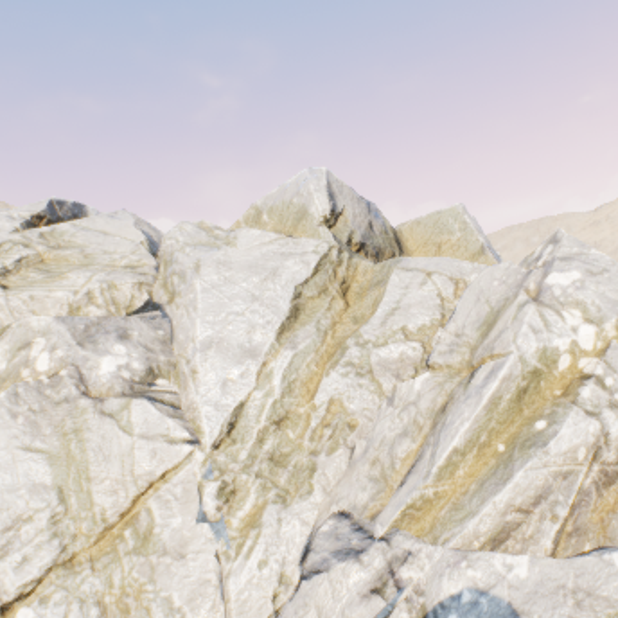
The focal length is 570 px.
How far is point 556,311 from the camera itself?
1133 centimetres

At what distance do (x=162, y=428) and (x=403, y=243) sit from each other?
1234 centimetres

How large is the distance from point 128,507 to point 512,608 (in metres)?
10.3

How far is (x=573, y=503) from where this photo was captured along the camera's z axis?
929cm

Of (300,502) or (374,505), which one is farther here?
(300,502)

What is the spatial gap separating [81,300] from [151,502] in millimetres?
8758

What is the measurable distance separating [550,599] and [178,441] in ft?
33.2

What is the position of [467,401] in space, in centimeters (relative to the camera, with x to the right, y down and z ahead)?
(318, 183, 1105)

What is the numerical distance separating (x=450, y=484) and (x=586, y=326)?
4.14 metres

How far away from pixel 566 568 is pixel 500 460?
2526mm

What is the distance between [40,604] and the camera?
47.6ft

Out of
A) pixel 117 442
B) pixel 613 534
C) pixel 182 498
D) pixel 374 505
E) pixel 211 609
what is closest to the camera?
pixel 613 534

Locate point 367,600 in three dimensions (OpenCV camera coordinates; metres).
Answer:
(1.03, 4.90, 9.63)

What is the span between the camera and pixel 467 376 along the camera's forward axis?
39.6 ft

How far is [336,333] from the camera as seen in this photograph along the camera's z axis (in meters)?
17.3

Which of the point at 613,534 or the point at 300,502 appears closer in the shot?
the point at 613,534

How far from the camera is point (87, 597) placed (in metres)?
14.4

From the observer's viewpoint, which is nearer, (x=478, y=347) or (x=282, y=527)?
(x=478, y=347)

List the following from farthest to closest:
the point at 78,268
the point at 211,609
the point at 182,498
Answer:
the point at 78,268, the point at 182,498, the point at 211,609

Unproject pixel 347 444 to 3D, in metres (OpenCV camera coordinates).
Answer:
(1.05, 3.42, 14.49)

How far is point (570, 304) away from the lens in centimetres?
1145

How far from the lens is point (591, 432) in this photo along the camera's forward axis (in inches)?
364

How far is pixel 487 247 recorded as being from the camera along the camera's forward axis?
21918 millimetres
